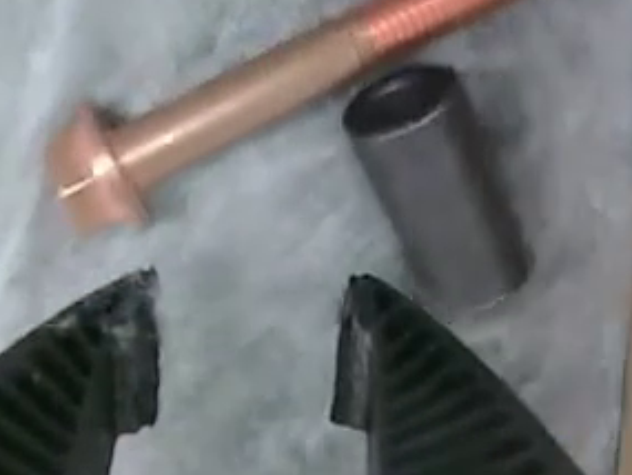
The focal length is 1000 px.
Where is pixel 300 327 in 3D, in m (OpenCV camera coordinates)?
(-0.003, 0.015, 0.169)

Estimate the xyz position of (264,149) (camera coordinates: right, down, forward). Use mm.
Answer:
(-8, -14, 155)

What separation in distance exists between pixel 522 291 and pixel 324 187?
4.1cm

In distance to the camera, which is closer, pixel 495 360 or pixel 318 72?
pixel 318 72

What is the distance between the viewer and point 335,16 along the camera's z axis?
14.7cm

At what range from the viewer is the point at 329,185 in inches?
6.29

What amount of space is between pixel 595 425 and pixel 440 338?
3.29 inches

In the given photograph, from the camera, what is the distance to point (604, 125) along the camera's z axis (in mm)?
166

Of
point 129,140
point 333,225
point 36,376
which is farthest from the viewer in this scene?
point 333,225

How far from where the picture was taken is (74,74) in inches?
5.64

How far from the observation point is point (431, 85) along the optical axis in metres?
0.15

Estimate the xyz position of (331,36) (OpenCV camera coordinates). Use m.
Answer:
(0.002, -0.029, 0.144)

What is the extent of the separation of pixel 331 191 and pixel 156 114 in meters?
0.03

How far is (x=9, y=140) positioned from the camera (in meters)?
0.14

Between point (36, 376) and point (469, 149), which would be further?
point (469, 149)

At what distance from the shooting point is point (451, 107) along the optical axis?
14.5 cm

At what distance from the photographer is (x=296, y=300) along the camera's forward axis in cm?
16.7

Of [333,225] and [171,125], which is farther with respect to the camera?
[333,225]

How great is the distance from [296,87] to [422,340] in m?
0.04

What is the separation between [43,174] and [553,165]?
0.08 meters

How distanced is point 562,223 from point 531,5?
1.52 inches

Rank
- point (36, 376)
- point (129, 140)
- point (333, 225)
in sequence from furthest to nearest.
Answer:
point (333, 225), point (129, 140), point (36, 376)

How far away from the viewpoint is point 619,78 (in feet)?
0.54
